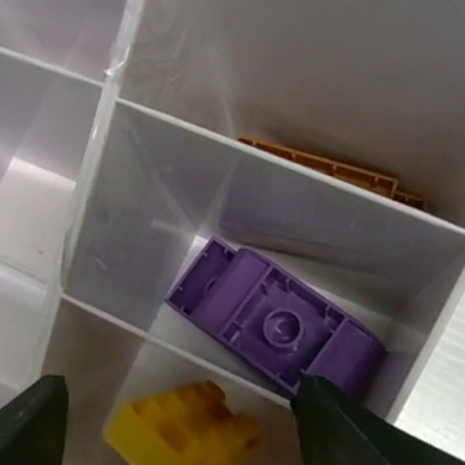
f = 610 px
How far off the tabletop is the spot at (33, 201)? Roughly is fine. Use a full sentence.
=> Relative to the tabletop, the height of the spot at (33, 201) is 0 centimeters.
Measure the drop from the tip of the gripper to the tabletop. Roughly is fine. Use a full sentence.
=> The fingertips are 10 centimeters off the tabletop.
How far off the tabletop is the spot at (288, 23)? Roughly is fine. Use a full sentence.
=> Relative to the tabletop, the height of the spot at (288, 23) is 9 centimeters.
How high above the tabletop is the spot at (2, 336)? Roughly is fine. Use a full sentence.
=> Measured up from the tabletop, the spot at (2, 336) is at 0 centimeters.
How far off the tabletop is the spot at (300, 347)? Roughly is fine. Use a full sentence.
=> The spot at (300, 347) is 5 centimeters above the tabletop.
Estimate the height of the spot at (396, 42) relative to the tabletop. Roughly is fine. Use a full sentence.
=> The spot at (396, 42) is 10 centimeters above the tabletop.
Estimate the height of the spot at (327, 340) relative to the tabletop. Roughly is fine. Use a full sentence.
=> Measured up from the tabletop, the spot at (327, 340) is at 5 centimeters.
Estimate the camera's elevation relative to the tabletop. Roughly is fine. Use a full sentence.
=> The lens's height over the tabletop is 25 centimeters.
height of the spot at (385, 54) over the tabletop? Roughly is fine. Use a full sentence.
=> Relative to the tabletop, the height of the spot at (385, 54) is 9 centimeters.
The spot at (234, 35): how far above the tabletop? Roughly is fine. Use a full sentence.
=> Relative to the tabletop, the height of the spot at (234, 35) is 8 centimeters.
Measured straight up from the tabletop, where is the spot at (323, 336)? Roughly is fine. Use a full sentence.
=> Measured up from the tabletop, the spot at (323, 336) is at 5 centimeters.
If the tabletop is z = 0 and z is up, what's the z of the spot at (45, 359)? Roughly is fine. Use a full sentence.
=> Measured up from the tabletop, the spot at (45, 359) is at 8 centimeters.
